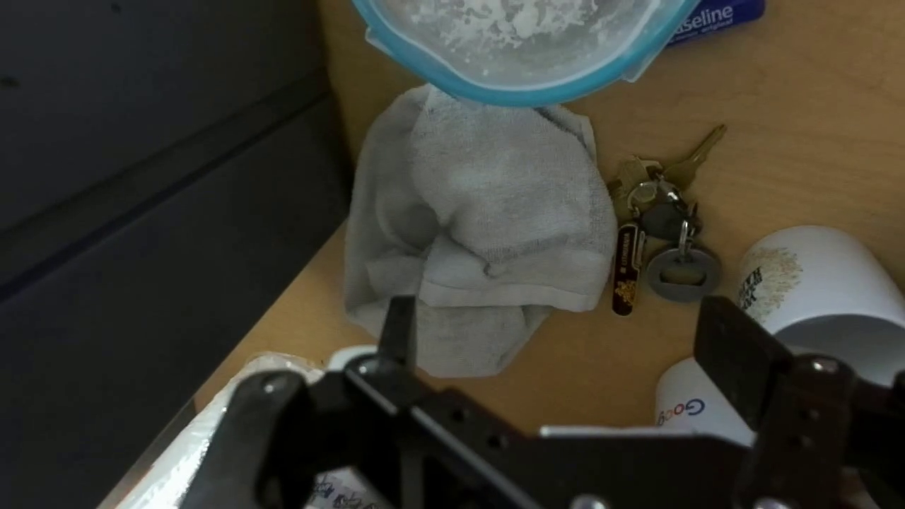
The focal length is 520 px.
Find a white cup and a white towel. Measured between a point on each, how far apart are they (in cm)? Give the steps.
White cup: at (818, 290), depth: about 25.2 cm
White towel: at (482, 232), depth: about 33.1 cm
Offset across the image: about 16.2 cm
Depth offset = 33.1 - 25.2 = 7.9 cm
Distance = sqrt(offset across the image^2 + depth offset^2) = sqrt(16.2^2 + 7.9^2) = 18.0 cm
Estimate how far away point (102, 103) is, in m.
0.187
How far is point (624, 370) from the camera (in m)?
0.401
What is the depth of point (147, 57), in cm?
20.2
